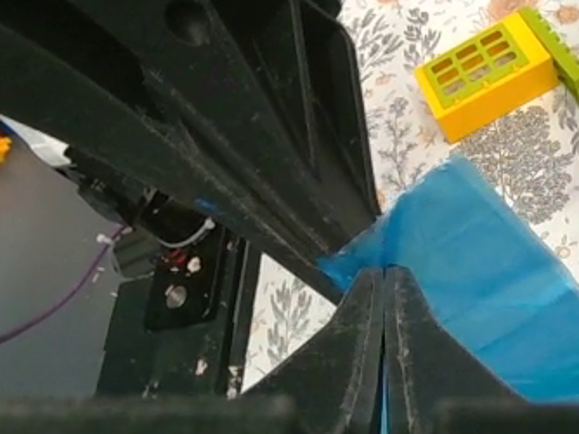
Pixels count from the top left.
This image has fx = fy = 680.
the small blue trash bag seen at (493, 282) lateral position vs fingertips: 2.5 centimeters to the right
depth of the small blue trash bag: 15.8 centimeters
